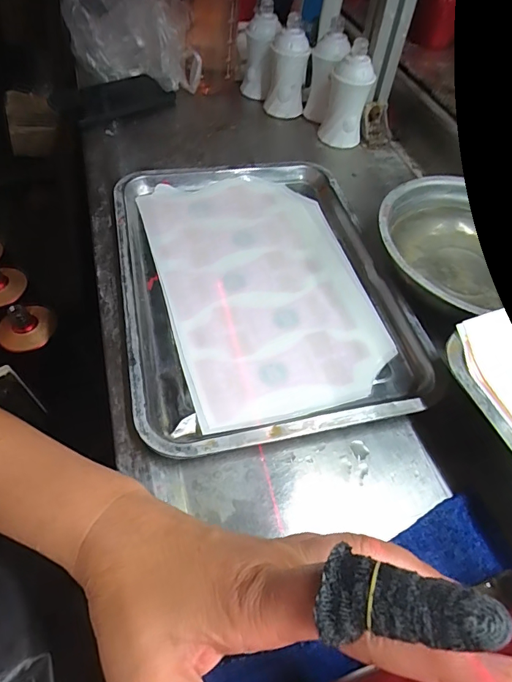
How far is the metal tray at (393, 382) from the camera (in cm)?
41.3
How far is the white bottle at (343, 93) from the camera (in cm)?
55.7
